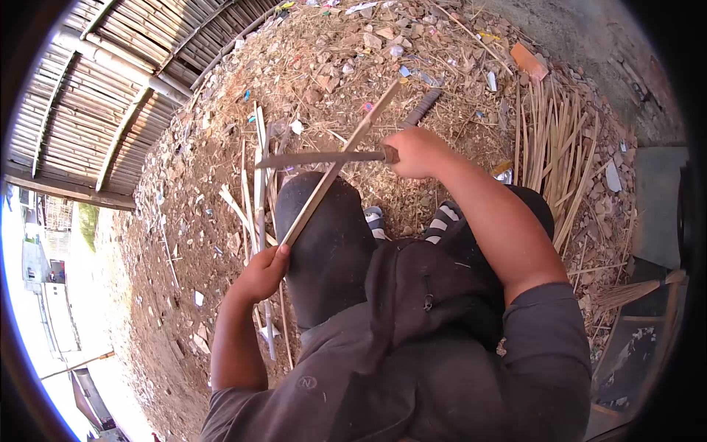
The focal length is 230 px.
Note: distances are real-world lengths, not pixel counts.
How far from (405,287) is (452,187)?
0.164m

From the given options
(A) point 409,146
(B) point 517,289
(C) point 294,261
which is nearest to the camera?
(B) point 517,289

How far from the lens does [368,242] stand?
0.466 meters

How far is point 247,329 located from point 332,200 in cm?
27.4

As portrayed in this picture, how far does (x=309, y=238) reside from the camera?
397mm

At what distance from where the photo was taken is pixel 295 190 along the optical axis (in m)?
0.407

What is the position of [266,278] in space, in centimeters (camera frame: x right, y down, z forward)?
(-13.6, 9.9, 34.2)

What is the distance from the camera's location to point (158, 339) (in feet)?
3.337

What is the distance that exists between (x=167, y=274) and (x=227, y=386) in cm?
122.7

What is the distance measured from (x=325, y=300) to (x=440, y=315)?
233mm

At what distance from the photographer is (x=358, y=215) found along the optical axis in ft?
1.490

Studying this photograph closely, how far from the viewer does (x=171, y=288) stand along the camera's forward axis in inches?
39.97

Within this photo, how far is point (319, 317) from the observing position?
403 millimetres

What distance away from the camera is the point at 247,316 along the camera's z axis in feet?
1.073

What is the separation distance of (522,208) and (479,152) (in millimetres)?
587

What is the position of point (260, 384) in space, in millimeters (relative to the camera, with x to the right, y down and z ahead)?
(-160, 298, 298)

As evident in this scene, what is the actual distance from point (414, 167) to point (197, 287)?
47.06 inches

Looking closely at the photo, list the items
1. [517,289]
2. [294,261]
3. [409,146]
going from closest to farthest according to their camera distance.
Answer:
1. [517,289]
2. [409,146]
3. [294,261]

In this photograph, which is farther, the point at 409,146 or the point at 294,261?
the point at 294,261

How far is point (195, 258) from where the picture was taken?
3.228 feet

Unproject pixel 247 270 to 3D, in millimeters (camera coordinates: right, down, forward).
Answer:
(-172, 89, 346)

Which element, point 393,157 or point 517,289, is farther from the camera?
point 393,157
